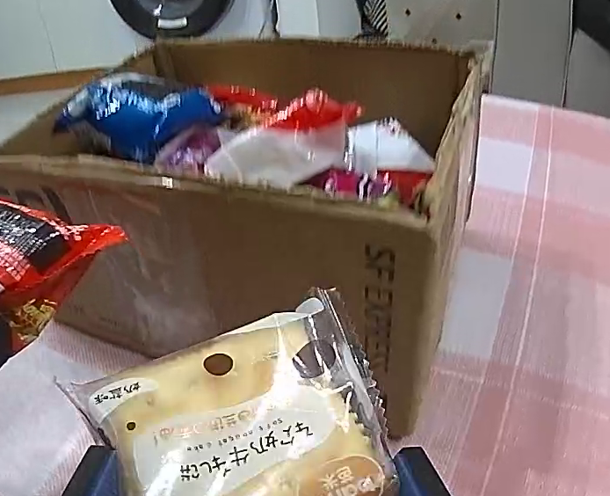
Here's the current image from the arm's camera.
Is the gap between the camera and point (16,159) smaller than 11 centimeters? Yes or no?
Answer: No.
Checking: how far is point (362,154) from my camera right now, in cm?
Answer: Approximately 24.1 centimeters.
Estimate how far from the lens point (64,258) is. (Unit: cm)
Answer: Approximately 15.4 centimeters.
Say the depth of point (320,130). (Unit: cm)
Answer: Approximately 19.3 centimeters.
